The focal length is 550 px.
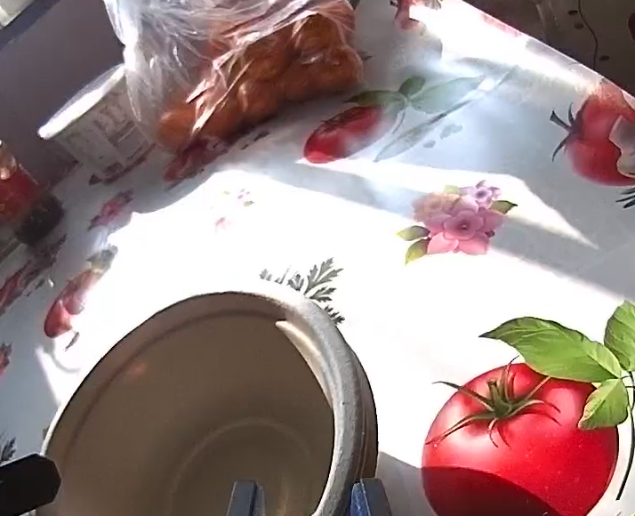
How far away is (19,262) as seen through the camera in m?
0.560

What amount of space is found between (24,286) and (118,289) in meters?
0.192

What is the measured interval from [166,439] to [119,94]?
43.0cm

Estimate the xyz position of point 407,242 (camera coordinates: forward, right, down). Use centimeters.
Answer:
(26.3, 4.3, -0.8)

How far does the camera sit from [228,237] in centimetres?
34.9

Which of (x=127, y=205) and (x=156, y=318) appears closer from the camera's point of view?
(x=156, y=318)

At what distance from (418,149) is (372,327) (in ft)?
0.417

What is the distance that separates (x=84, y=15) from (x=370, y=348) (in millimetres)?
661

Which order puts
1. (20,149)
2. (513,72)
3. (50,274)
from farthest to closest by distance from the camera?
(20,149) > (50,274) > (513,72)

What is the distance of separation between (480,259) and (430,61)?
8.26 inches

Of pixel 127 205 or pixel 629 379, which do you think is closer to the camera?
pixel 629 379

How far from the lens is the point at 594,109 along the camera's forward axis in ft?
0.829

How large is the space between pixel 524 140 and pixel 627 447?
177mm

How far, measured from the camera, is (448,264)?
0.241 metres

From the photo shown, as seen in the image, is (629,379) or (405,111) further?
(405,111)

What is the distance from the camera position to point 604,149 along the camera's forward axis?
23.9cm

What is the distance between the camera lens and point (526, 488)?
6.12 inches

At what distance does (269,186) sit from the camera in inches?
14.54

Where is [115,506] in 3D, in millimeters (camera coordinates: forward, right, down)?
(175, -75, 89)

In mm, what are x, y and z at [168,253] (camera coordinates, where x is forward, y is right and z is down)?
(377, -104, -5)

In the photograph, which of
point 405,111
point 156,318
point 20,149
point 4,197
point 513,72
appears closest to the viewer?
point 156,318

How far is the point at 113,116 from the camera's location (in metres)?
0.521

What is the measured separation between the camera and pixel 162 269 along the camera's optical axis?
0.365 m
